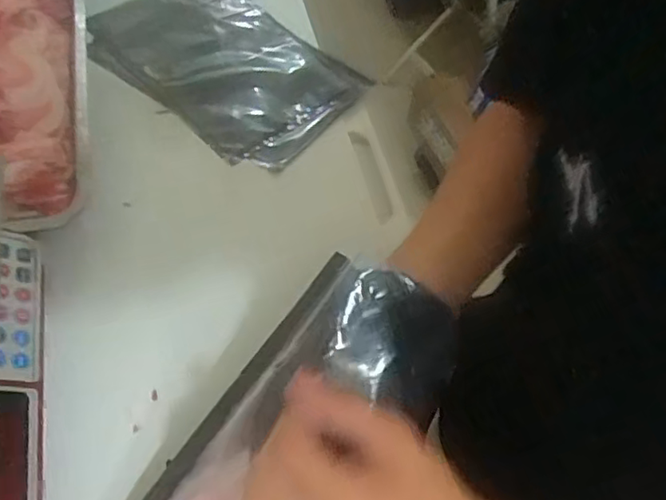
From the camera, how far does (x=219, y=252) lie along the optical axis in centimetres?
64.5

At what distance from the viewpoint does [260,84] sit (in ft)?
2.246

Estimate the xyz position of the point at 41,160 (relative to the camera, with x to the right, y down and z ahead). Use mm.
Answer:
(-281, -87, 552)

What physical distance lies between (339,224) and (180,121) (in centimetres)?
22.9

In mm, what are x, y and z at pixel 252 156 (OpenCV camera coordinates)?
(-85, -99, 623)

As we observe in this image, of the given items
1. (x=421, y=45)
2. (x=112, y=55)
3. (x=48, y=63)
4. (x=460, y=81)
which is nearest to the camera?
(x=48, y=63)

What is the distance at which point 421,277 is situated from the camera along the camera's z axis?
1.520 feet

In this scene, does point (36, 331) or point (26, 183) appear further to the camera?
point (26, 183)

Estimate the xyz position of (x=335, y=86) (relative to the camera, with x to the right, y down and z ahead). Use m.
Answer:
(0.003, -0.196, 0.713)

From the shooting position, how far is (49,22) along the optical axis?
2.191 feet

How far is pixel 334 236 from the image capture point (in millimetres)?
744

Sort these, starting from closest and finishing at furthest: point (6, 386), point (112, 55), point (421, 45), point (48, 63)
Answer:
point (6, 386) → point (48, 63) → point (112, 55) → point (421, 45)

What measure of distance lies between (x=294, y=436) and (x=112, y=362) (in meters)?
0.216

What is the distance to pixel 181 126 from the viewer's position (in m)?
0.643

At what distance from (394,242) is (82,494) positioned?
0.468m

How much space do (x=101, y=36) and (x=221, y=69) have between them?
153mm

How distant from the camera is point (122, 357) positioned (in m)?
0.493

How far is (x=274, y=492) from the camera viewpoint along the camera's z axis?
0.330m

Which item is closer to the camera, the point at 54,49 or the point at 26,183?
the point at 26,183

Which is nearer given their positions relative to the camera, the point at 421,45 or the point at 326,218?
the point at 326,218

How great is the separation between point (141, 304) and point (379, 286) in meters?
0.256

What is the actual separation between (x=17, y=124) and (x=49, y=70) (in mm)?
78

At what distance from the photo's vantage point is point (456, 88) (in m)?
1.734
